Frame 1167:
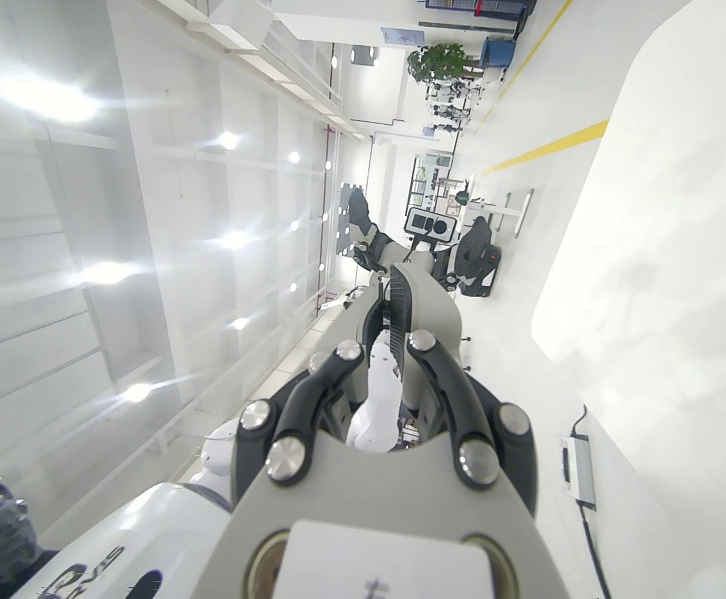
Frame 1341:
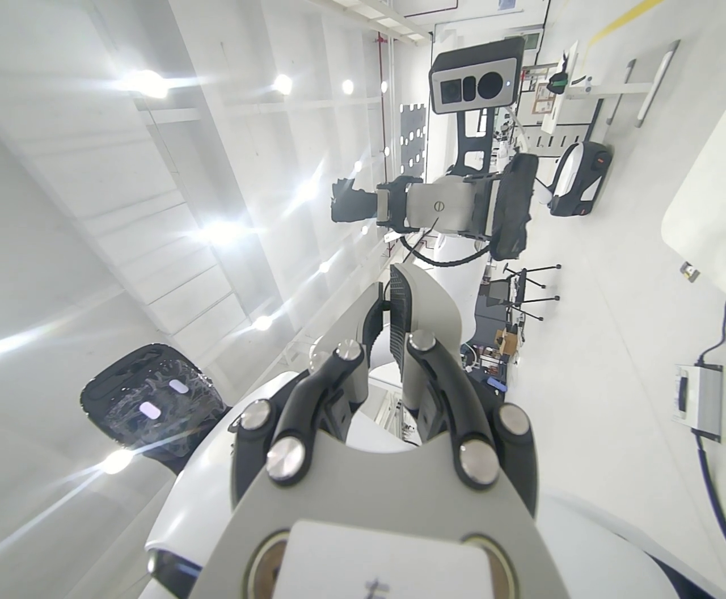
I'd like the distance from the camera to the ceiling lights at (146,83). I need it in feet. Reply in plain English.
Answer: 8.3 ft or so.
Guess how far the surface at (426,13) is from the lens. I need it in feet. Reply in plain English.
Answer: Close to 20.1 ft.
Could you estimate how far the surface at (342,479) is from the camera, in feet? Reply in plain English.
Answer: It's roughly 0.2 ft from the lens.
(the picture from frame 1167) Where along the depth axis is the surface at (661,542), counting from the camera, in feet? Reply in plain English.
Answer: The surface at (661,542) sits about 2.7 ft away.
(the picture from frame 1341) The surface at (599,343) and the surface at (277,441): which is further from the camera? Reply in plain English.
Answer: The more distant is the surface at (599,343).
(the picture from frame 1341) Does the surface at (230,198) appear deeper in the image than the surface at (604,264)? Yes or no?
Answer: Yes
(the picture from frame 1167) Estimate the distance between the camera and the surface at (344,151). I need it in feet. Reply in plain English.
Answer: 29.0 ft or so.
